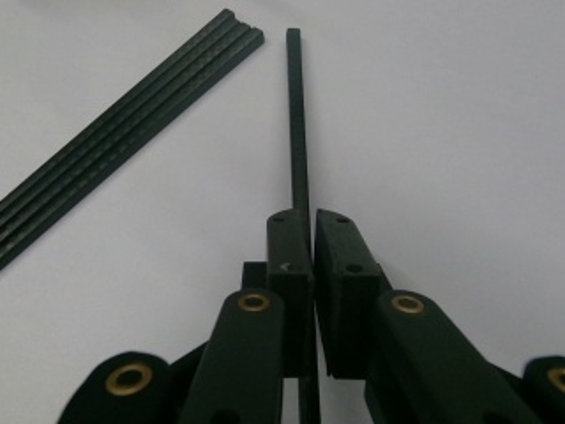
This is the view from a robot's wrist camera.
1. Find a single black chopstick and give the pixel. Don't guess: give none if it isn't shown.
[295, 113]
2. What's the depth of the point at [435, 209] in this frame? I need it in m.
Somewhere near 0.134 m.
